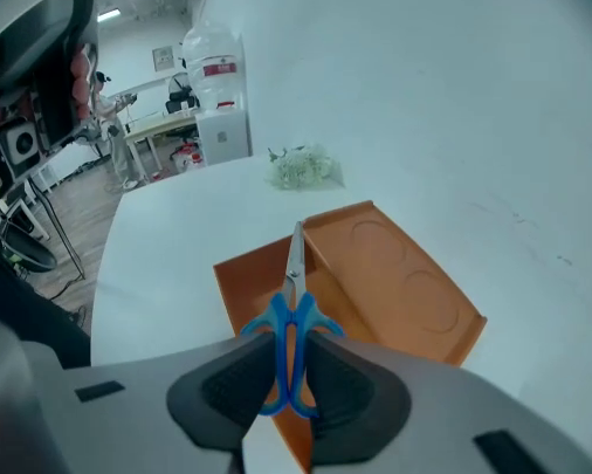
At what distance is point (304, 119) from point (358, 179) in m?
0.280

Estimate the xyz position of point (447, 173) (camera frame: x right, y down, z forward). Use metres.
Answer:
(0.247, -0.105, 0.231)

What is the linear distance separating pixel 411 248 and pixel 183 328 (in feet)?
1.078

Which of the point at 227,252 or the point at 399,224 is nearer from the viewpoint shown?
the point at 227,252

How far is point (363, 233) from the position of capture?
23.7 centimetres

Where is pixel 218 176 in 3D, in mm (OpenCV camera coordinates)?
(-223, -178, 473)

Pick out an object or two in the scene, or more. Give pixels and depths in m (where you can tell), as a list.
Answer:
- box (386, 283): 0.189 m
- scissors (293, 307)

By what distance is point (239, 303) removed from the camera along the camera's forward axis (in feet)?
0.714

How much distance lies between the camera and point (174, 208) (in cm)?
36.4

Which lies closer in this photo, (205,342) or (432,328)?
(432,328)

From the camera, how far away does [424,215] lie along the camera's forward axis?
29.2cm

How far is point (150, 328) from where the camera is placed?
0.182 metres

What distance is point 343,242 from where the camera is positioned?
8.85 inches

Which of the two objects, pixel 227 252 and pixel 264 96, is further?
pixel 264 96

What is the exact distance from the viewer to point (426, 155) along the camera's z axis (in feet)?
0.830

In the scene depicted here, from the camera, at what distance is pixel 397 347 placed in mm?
143

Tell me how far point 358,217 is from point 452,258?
0.650 feet

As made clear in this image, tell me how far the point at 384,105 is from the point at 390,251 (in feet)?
0.933
